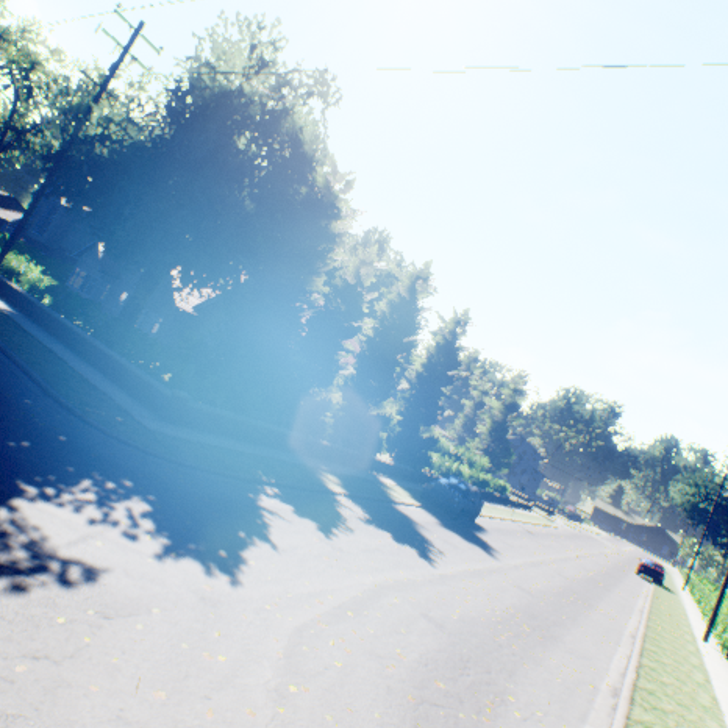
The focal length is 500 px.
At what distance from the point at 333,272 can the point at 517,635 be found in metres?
18.1

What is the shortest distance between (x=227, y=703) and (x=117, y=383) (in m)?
13.5

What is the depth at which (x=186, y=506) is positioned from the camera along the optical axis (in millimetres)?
9375

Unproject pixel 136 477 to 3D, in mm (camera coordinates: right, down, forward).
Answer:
(-4286, 2095, 9567)

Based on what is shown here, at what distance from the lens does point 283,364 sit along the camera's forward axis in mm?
17725

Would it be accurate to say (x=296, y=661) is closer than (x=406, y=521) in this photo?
Yes

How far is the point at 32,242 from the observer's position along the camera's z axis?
45.7 m

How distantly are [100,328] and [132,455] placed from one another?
33.1 feet

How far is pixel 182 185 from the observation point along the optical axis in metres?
17.9

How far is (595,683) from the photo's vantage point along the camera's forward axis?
1126cm

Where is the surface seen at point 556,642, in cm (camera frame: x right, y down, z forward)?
(463, 664, 1273)

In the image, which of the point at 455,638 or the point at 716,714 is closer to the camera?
the point at 455,638

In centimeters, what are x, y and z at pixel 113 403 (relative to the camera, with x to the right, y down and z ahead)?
(-682, 104, 1361)

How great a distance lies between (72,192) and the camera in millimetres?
18942

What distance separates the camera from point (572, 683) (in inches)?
415

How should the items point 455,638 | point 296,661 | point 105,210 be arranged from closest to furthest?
point 296,661 → point 455,638 → point 105,210

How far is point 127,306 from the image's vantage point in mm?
22110

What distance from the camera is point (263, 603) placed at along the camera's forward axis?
7342mm

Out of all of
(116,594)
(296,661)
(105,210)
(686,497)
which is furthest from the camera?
(686,497)

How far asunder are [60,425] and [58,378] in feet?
12.5

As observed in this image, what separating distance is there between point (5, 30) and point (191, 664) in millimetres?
46091

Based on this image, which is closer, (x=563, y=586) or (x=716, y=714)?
(x=716, y=714)

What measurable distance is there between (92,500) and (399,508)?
544 inches
